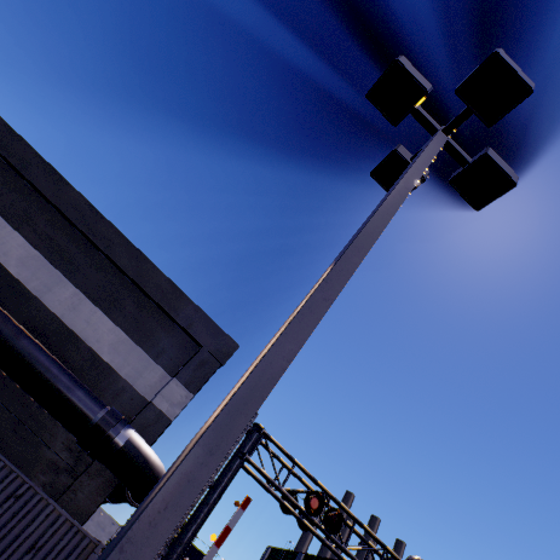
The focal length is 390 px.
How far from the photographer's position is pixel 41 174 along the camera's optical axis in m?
14.2

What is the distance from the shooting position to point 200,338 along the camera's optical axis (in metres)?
14.4

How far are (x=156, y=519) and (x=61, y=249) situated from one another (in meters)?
13.8

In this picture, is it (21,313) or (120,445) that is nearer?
(120,445)

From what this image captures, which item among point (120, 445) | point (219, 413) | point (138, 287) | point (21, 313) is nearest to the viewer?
point (219, 413)

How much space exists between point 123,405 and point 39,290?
4.55 metres

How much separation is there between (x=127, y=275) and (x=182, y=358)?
3.55 m

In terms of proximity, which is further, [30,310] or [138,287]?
[138,287]

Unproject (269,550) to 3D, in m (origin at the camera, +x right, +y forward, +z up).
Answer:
(-1.14, 49.82, -33.10)

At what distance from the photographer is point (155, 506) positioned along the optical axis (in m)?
1.95

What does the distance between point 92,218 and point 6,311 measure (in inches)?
161

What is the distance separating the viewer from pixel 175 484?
202cm

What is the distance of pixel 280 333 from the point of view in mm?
2696

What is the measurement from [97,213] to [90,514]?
9.52 metres

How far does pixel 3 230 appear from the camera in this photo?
1312 centimetres

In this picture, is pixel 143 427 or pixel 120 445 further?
pixel 143 427

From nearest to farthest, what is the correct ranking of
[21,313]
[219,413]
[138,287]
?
[219,413], [21,313], [138,287]

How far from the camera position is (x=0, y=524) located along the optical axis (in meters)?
6.82

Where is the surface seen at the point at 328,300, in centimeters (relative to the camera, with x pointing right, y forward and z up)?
(38, 298, -15)

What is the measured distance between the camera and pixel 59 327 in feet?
41.8

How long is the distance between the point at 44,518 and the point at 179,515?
22.3 feet

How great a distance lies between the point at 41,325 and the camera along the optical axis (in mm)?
12515

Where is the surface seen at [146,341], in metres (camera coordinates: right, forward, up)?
(-4.52, 13.75, -2.07)
